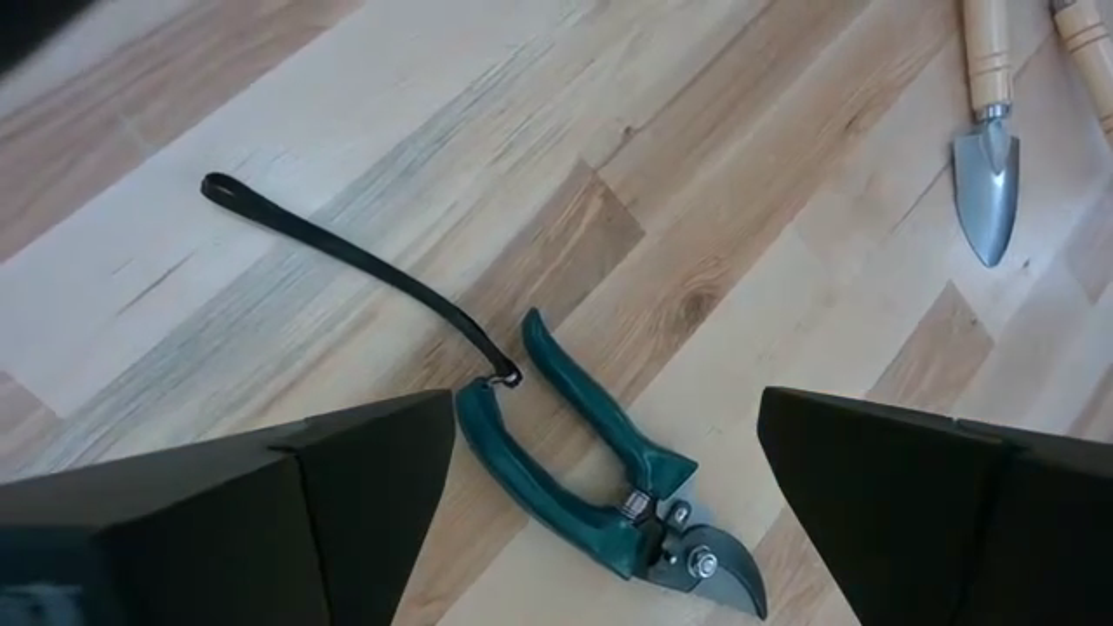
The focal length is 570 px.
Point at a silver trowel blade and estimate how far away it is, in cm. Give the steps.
Position in the image: (986, 150)
Edges: (986, 124), (986, 265)
Apparent size = 265 - 124 = 141 px
True size ≈ 7.2 cm
Depth = focal length × true size / apparent size = 570 × 7.2 / 141 = 29.1 cm
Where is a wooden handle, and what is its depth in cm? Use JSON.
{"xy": [1084, 32], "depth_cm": 30.4}
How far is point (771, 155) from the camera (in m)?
0.250
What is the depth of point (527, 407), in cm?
20.9
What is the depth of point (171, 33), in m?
0.177
